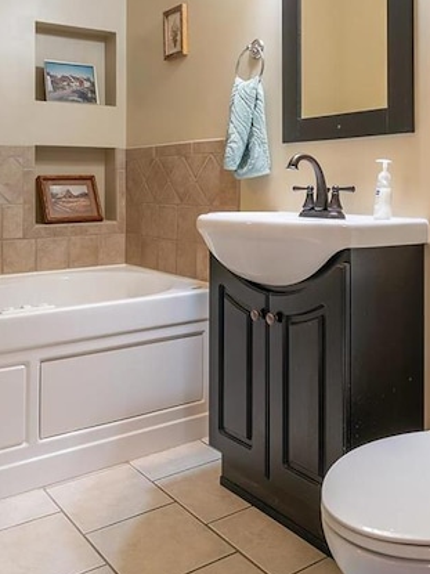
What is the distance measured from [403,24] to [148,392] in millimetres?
1537

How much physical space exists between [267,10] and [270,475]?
1.67m

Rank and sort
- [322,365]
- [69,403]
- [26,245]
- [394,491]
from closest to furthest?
[394,491] < [322,365] < [69,403] < [26,245]

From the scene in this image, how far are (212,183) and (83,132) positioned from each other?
883mm

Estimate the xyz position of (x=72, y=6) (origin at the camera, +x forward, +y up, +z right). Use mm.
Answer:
(2962, 1417, -720)

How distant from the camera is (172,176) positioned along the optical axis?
2864 mm

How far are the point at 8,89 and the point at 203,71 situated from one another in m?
0.95

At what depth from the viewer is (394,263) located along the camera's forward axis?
1.72 meters

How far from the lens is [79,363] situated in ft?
7.10

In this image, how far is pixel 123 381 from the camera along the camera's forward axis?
7.47 feet

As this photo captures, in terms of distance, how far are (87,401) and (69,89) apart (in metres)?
1.70

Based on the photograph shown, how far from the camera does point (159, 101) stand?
9.59 feet

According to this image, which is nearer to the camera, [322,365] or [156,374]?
[322,365]

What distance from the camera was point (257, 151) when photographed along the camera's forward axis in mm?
2282

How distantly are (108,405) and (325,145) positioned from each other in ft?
3.98

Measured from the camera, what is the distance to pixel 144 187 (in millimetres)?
3072

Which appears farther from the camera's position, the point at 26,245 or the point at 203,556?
the point at 26,245

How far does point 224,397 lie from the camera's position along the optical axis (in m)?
2.09

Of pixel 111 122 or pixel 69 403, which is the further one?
pixel 111 122

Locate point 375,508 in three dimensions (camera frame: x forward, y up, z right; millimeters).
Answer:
(1120, -389, 282)

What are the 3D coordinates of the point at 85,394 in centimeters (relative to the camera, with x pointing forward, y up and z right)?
(218, -38, -47)

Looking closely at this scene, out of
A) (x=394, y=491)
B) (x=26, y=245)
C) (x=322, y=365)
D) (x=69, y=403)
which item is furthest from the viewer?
(x=26, y=245)

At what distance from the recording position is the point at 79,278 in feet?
9.77
